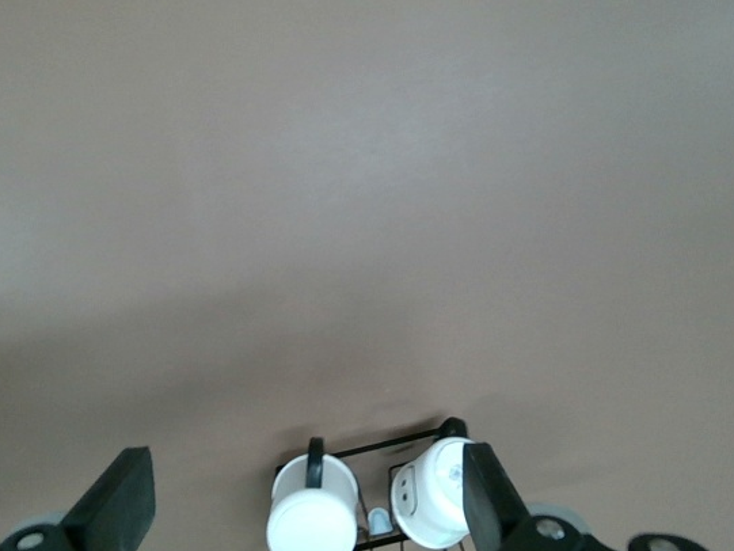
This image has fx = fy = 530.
(1) what is distance of pixel column 50, row 130 to the camera
Give it in m.
Solution: 0.568
(2) Checking: how far is pixel column 352, row 253 from my camera right now, in m?
Solution: 0.617
(3) How far away does pixel column 718, row 202 sit from the point where this was shot, in m?
Solution: 0.645
(4) Estimate the distance between the camera and pixel column 581, row 170. Give it in m.
Solution: 0.626
(5) Straight-line distance, pixel column 50, row 130 to pixel column 718, row 202, in m?
Solution: 0.787
